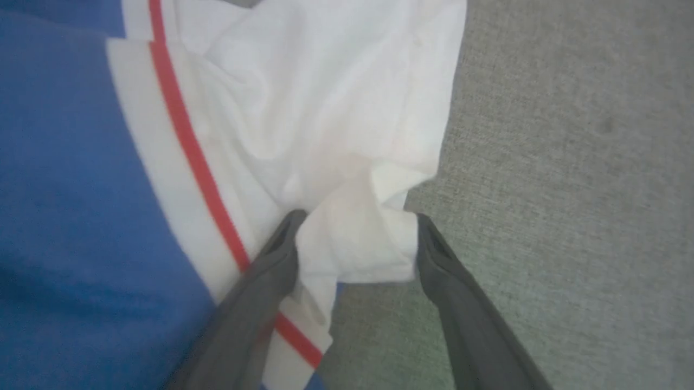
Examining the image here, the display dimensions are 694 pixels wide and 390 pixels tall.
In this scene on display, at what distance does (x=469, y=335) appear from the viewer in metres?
0.063

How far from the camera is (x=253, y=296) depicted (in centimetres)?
7.0

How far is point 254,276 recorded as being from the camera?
0.076 meters

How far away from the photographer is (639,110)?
110 mm

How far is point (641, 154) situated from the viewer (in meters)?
0.107

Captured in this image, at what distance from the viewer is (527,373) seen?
0.052 metres

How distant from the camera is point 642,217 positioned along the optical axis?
4.09 inches
